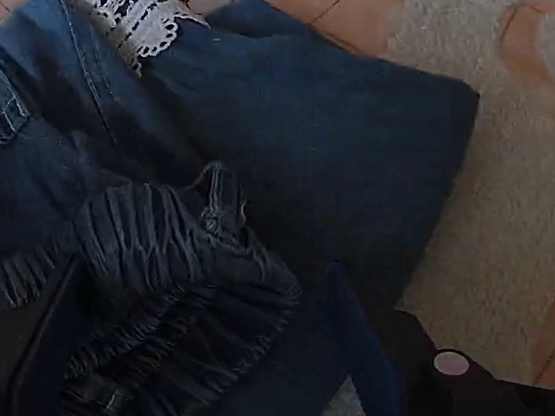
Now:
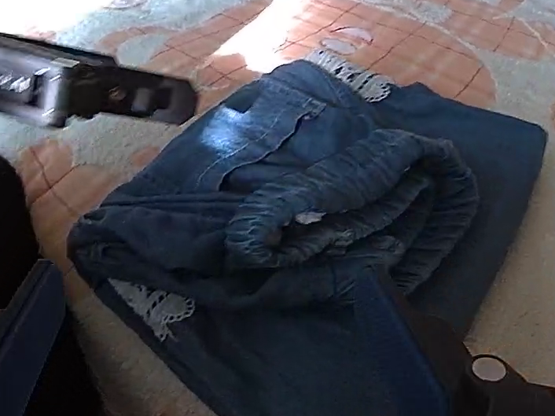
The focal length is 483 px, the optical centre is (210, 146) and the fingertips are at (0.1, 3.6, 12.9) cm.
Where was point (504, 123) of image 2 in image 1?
[396, 82]
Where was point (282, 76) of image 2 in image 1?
[4, 32]
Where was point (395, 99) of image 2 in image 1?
[190, 48]
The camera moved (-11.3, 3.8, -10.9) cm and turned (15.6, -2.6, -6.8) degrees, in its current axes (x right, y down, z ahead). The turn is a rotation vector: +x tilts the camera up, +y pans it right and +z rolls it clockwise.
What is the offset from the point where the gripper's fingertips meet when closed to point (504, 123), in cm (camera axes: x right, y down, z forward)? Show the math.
Same point in image 1: (396, 82)
Lens distortion: significant, but it mostly cancels in the depth
With the camera's turn undone = (396, 82) rotated by (-15.6, 2.6, 6.8) degrees = (422, 239)
Parallax in y = 239 - 123 = 116 px
Pixels from centre = 239 - 146 = 93 px
Depth = (focal length · move down - pixels from centre · move ahead) / parallax = (483 · 3.8 - 93 · (-10.9)) / 116 = (1835.4 - (-1013.7)) / 116 = 2849.1 / 116 = 24.6 cm
Right of the camera ≈ 17.3 cm
Down from the camera ≈ -1.4 cm
Offset = (right, down, depth) - fingertips = (17.3, -1.4, 24.6) - (0.1, 3.6, 12.9) = (17.2, -5.0, 11.7) cm
Is that point where the fingertips would close? no
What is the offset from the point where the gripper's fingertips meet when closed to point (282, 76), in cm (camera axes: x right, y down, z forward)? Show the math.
Same point in image 1: (4, 32)
Lens distortion: significant, but it mostly cancels in the depth
With the camera's turn undone = (4, 32) rotated by (-15.6, 2.6, 6.8) degrees = (42, 145)
Parallax in x = 42 - 282 = -240 px
Pixels from centre = 42 - 210 = -168 px
Depth = (focal length · move right - pixels from centre · move ahead) / parallax = (483 · (-11.3) - (-168) · (-10.9)) / (-240) = (-5457.9 - 1831.2) / (-240) = -7289.1 / (-240) = 30.4 cm
Right of the camera = (x - centre x) · depth / focal length = (282 - 210) · 30.4 / 483 = 4.5 cm
Down from the camera = (y - centre y) · depth / focal length = (76 - 146) · 30.4 / 483 = -4.4 cm
Offset = (right, down, depth) - fingertips = (4.5, -4.4, 30.4) - (0.1, 3.6, 12.9) = (4.4, -8.0, 17.5) cm
Is that point where the fingertips would close? no
